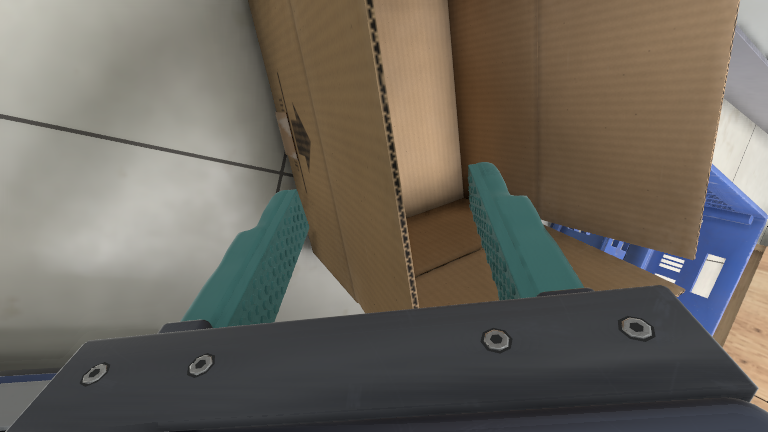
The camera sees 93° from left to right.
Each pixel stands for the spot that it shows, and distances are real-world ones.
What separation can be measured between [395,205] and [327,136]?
0.392 ft

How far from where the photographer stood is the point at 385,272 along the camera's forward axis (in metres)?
0.211

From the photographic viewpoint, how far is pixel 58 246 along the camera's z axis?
1.126 ft

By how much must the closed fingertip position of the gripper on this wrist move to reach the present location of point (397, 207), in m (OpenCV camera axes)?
(0.006, 0.004, 0.007)

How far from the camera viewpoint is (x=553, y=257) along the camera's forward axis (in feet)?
0.293

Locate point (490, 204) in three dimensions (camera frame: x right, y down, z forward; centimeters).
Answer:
(3.4, -0.4, 11.6)

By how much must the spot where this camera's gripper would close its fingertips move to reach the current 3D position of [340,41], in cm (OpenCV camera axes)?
(-2.0, -7.4, 1.7)

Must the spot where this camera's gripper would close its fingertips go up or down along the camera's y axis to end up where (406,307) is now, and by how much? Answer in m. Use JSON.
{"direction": "down", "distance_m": 0.055}

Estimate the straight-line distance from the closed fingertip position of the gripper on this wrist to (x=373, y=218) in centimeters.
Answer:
5.1

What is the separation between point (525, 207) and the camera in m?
0.110

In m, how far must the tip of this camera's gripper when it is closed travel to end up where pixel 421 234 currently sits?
0.310

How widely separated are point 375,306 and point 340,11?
190 mm

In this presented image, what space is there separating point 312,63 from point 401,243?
0.478 feet

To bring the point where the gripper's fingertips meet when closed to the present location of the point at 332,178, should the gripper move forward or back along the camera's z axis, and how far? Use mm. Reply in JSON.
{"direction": "forward", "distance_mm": 132}

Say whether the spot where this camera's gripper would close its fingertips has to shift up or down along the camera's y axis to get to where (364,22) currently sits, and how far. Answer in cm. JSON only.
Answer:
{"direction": "up", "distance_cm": 6.4}

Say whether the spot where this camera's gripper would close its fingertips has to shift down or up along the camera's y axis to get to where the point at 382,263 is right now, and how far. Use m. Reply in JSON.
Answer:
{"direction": "down", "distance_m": 0.035}

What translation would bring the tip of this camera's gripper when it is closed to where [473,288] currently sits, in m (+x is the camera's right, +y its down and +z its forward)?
(0.084, 0.076, 0.190)

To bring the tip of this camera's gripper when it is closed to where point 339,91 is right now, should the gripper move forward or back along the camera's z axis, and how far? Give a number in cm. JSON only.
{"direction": "forward", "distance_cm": 4.3}

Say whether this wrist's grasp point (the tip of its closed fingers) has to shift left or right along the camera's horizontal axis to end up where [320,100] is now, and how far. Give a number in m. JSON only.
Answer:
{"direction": "left", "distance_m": 0.043}

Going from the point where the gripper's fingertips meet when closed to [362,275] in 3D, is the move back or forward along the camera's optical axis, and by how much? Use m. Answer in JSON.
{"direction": "forward", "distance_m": 0.128}
